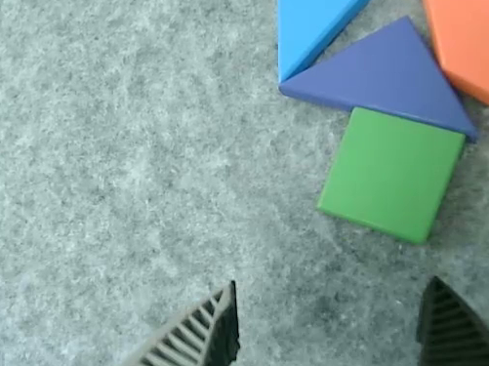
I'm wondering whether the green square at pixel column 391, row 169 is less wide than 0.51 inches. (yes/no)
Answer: No
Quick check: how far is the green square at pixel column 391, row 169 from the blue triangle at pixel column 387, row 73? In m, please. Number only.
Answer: 0.028
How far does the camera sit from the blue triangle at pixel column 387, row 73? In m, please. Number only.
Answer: 0.126
